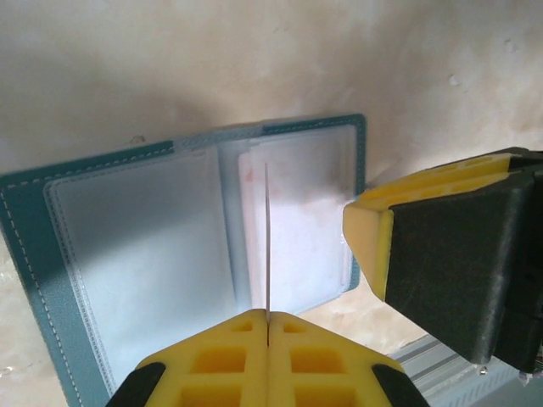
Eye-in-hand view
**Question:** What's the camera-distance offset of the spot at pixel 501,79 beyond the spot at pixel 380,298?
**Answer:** 90 mm

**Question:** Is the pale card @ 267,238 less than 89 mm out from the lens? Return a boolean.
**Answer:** false

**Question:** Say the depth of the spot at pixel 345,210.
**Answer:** 145 mm

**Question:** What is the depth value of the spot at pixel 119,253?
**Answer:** 135 mm

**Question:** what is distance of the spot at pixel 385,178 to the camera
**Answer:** 193 mm

